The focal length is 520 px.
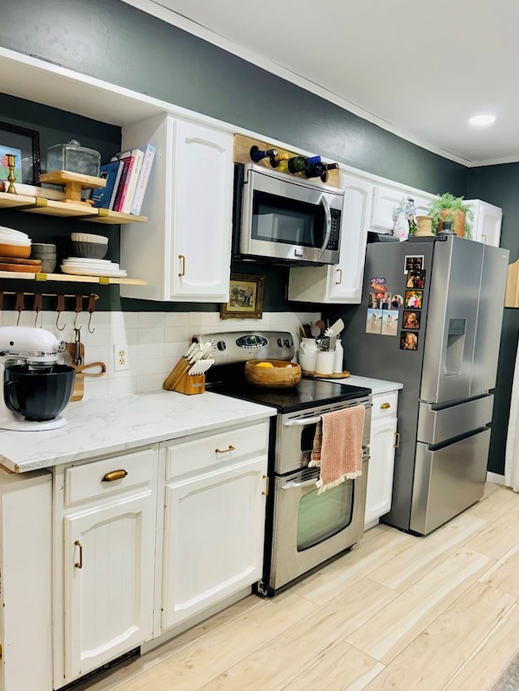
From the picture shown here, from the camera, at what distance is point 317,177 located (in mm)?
2821

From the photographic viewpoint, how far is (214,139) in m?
2.28

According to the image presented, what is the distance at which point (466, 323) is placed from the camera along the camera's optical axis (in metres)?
3.12

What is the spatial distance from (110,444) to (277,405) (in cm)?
83

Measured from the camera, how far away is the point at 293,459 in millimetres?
2354

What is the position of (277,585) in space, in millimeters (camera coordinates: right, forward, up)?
(81, 2360, -1091)

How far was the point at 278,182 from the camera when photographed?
8.24 feet

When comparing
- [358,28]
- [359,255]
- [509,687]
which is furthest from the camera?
[359,255]

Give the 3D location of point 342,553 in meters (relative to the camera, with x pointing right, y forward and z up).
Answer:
(0.46, 2.83, -1.13)

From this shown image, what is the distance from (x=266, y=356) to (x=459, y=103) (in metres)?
1.91

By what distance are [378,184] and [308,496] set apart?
197 cm

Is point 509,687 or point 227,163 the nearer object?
point 509,687

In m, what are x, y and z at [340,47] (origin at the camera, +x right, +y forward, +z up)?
(0.39, 2.52, 1.44)

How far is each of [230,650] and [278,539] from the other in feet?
1.59

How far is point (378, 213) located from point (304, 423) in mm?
1621

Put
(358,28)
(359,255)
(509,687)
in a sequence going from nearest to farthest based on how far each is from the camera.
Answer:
(509,687), (358,28), (359,255)

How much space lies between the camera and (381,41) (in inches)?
96.1

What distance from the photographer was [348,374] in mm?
3151

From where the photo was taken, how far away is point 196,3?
2205mm

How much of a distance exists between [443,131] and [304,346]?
1.88 meters

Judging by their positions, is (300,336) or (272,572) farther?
(300,336)

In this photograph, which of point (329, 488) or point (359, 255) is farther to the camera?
point (359, 255)

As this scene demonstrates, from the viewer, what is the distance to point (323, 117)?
3.10m
